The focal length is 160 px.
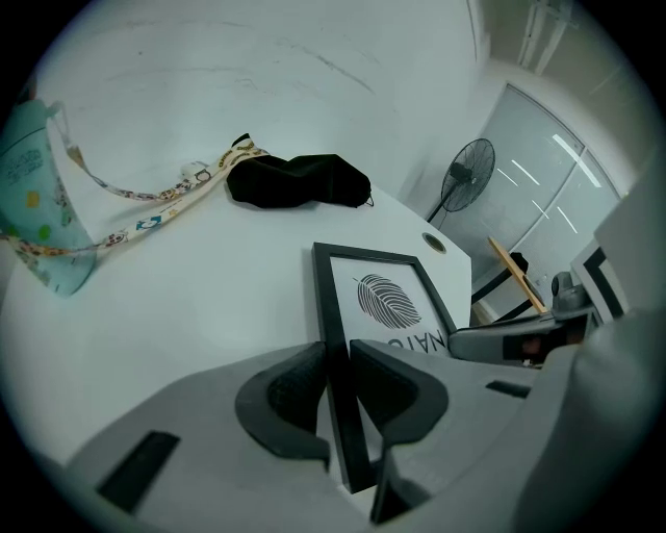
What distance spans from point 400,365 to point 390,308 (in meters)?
0.080

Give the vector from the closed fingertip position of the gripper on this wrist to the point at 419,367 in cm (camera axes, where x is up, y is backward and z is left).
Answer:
(0.3, 4.7, -3.4)

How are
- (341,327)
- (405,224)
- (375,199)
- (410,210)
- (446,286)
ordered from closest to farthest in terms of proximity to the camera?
(341,327) < (446,286) < (405,224) < (375,199) < (410,210)

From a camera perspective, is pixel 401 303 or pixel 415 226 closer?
pixel 401 303

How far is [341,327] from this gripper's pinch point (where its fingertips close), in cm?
1.0

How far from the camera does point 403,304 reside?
14.9 cm

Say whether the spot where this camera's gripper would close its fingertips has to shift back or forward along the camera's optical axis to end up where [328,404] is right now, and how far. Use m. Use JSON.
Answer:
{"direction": "back", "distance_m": 0.020}

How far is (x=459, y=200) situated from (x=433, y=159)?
55.1cm

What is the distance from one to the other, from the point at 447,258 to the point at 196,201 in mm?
459

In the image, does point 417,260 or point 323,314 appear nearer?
point 323,314

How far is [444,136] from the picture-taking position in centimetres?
117.2

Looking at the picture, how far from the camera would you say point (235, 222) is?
0.170m

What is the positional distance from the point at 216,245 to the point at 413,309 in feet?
0.703

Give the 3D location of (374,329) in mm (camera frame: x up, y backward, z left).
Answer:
(-57, -129, -35)

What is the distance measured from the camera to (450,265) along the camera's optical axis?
279 millimetres

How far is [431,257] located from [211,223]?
1.150ft

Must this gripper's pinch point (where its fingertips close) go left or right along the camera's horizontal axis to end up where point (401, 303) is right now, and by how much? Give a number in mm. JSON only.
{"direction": "right", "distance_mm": 59}

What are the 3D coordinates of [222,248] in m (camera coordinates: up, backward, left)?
(0.017, -0.141, 0.115)

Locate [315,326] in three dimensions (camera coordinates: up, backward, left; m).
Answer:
(-0.051, -0.124, 0.015)

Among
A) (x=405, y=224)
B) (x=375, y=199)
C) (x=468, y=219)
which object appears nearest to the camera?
(x=405, y=224)

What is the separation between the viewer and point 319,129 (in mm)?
429

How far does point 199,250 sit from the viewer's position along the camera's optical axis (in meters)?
0.130

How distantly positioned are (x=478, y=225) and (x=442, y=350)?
213.1 centimetres

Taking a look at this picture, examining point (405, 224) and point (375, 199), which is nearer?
point (405, 224)

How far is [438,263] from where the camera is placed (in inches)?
10.46

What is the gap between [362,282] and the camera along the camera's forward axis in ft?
0.493

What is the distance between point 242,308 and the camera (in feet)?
0.373
